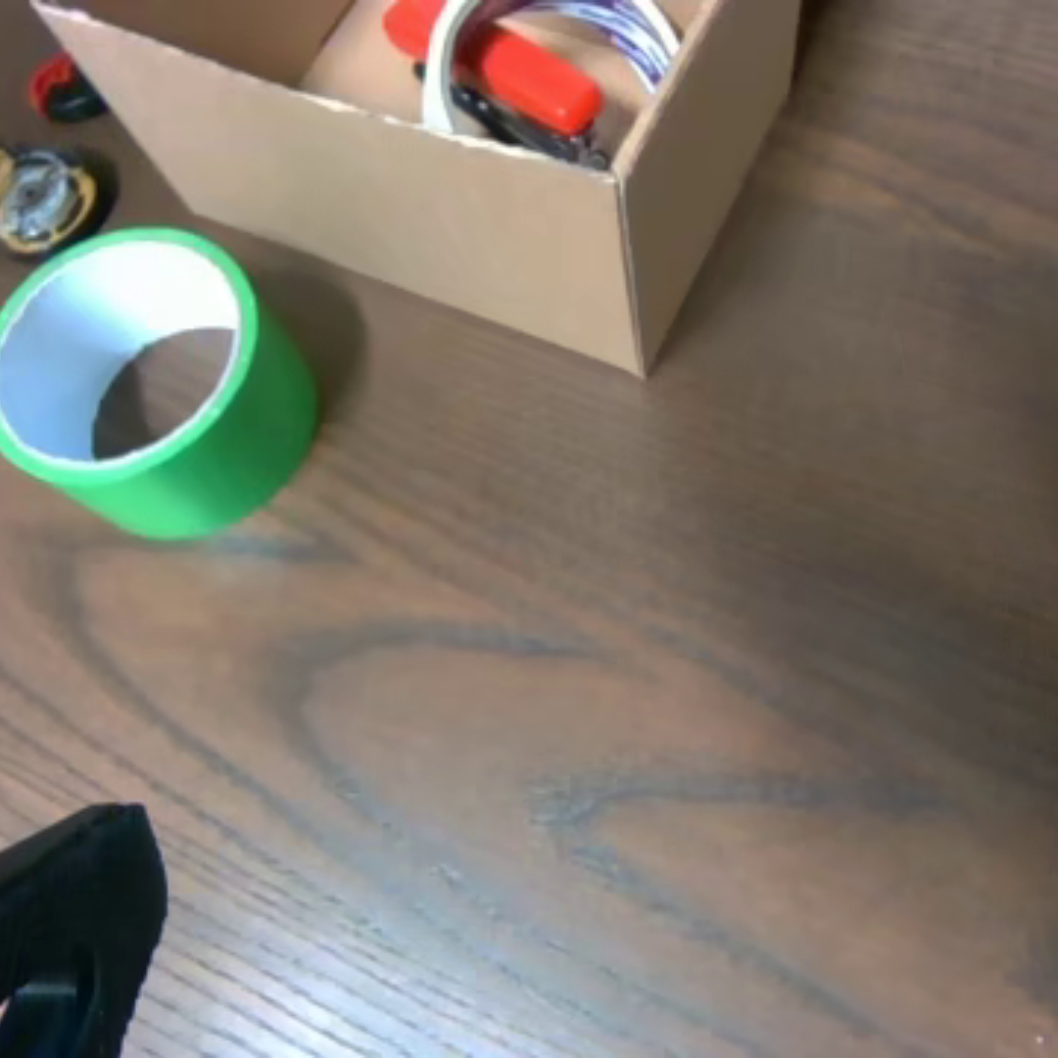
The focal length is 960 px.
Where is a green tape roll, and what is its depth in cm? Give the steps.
Position in the image: (142, 283)
Edges: (34, 274), (263, 502)
Apparent size = √((263 - 34)² + (502 - 274)²) = 323 px
Actual size ≈ 9.9 cm
Distance from the camera = focal length × actual size / apparent size = 960 × 9.9 / 323 = 29.4 cm
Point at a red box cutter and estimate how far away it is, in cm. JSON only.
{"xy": [530, 77], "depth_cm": 31.8}
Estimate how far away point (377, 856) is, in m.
0.276
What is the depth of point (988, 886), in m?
0.259
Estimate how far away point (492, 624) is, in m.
0.297
